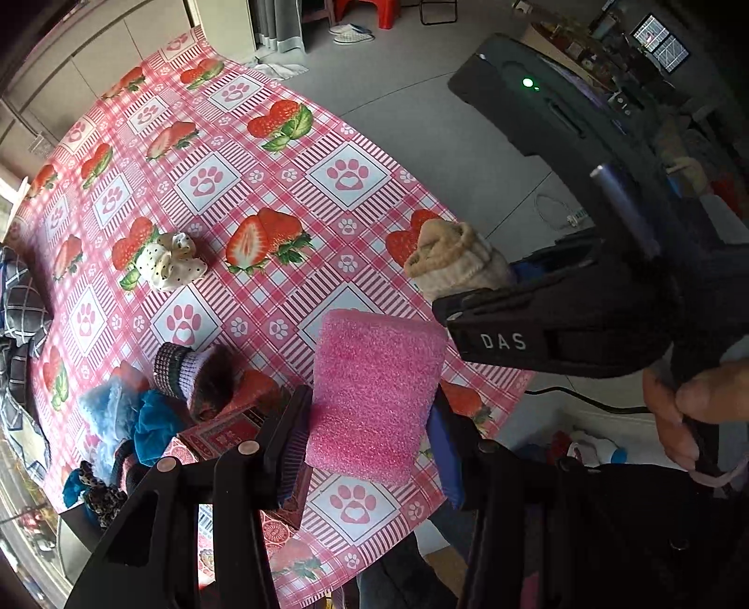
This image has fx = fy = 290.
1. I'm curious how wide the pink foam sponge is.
roughly 0.044m
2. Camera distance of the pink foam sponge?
roughly 0.101m
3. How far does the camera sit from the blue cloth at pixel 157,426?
roughly 0.197m
